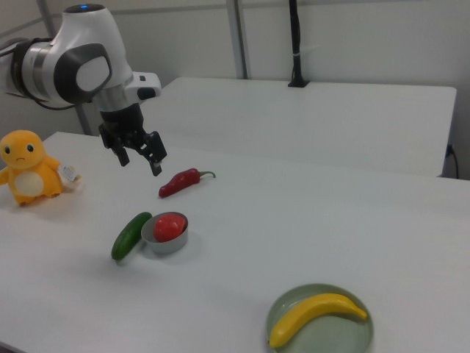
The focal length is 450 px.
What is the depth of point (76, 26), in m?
0.719
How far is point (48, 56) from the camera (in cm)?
69.7
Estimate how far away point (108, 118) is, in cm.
84.9
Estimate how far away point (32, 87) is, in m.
0.722
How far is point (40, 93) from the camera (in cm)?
72.6
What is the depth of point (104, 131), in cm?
92.9
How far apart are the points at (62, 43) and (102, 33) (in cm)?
7.0
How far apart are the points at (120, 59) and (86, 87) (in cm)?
10.1
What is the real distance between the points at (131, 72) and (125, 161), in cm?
22.4
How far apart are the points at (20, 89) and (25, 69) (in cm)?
4.5
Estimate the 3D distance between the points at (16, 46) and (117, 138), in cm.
25.0
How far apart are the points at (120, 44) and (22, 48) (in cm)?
15.7
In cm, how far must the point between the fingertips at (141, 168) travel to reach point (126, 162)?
4.3
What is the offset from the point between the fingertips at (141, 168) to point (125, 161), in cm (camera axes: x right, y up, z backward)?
-3.9, 1.5, -1.5
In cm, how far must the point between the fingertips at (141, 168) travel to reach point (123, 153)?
5.2
